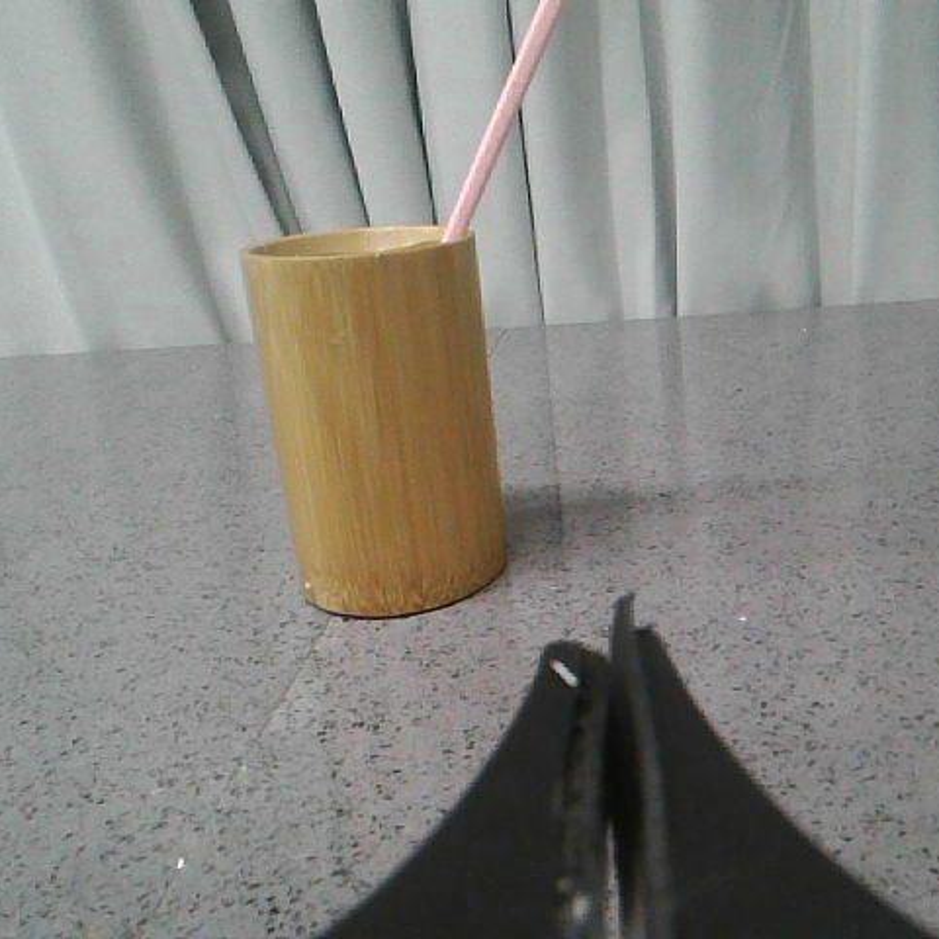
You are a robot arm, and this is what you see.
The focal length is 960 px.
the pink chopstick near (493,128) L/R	left
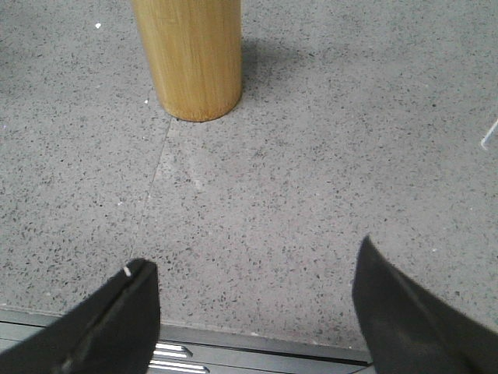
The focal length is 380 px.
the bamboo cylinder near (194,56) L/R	left
